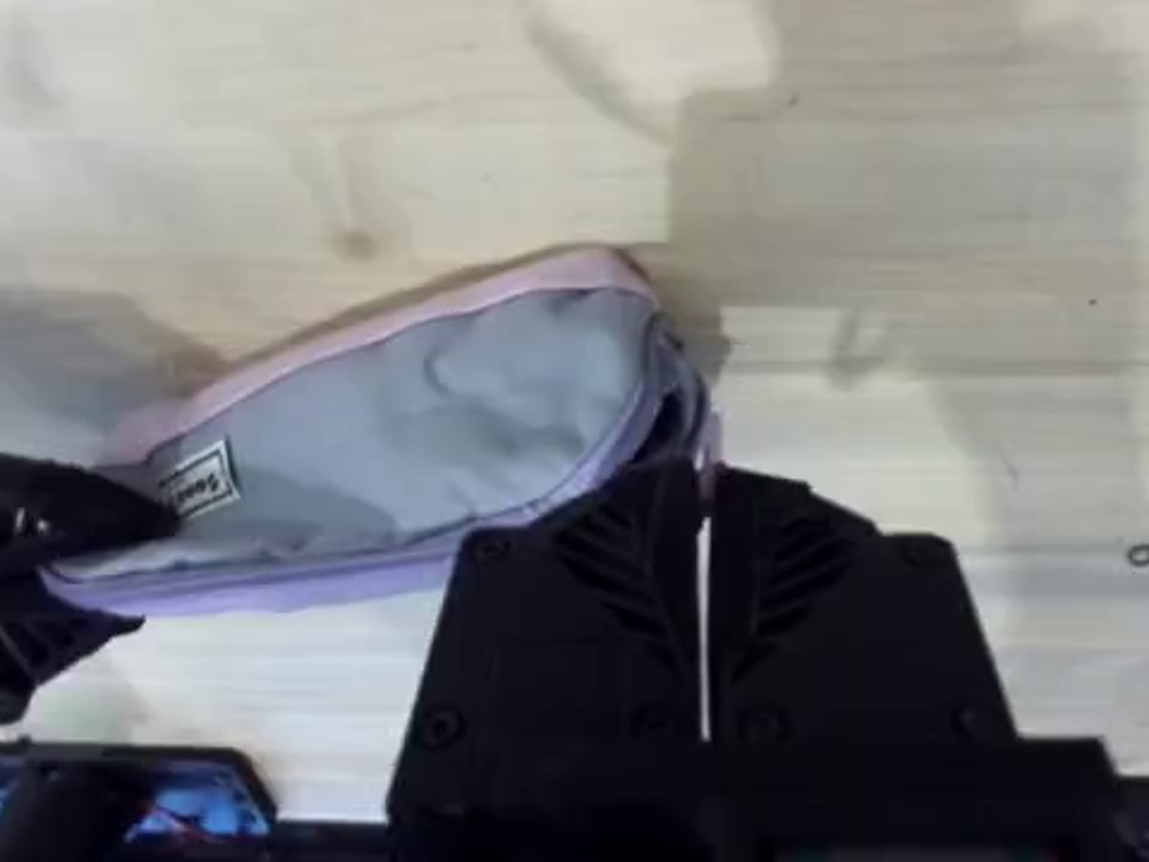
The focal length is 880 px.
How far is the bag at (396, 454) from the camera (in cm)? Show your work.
True span: about 20.6 cm
Edges: (47, 580), (680, 353)
Span in the image = sqrt((680 - 47)^2 + (580 - 353)^2) = 672 px
Depth = focal length * true span / span in the image = 880 * 20.6 / 672 = 27.0 cm
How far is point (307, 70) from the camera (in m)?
0.26
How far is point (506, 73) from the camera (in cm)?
26.0
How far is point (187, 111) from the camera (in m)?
0.27
